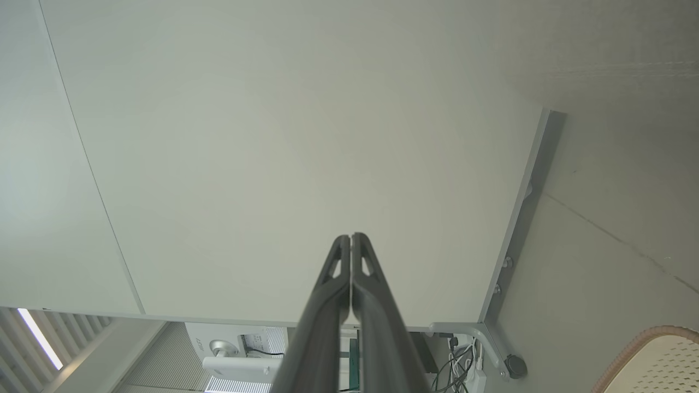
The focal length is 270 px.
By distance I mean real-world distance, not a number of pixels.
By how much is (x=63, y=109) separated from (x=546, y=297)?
1.228 metres

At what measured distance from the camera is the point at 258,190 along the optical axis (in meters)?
0.676

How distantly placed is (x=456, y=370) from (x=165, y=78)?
4.522 ft

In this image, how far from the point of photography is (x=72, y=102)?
59.0cm

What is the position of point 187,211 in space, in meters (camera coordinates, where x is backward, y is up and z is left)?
(-0.699, -0.040, 0.421)

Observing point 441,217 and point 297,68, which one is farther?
point 441,217

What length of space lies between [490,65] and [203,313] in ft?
3.393

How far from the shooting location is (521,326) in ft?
2.347

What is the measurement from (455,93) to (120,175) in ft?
2.737

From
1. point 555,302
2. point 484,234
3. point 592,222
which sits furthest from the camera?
point 484,234

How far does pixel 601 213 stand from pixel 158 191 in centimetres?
98.6

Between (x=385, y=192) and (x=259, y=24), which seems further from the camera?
(x=385, y=192)

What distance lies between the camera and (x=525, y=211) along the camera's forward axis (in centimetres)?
72.0

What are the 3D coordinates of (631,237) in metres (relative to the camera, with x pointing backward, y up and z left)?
(-0.429, -0.070, -0.479)

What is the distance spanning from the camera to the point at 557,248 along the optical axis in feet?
1.969

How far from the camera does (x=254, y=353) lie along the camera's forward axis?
1271mm

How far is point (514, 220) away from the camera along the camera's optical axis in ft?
2.297

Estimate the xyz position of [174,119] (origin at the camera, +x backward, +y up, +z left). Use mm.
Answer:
(-608, 177, 398)

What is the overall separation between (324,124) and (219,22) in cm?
29.5

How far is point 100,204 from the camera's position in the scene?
691mm

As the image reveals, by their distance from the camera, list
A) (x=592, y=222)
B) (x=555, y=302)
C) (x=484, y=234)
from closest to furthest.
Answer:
(x=592, y=222) → (x=555, y=302) → (x=484, y=234)

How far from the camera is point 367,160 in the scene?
0.644 metres

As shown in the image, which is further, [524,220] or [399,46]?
[524,220]
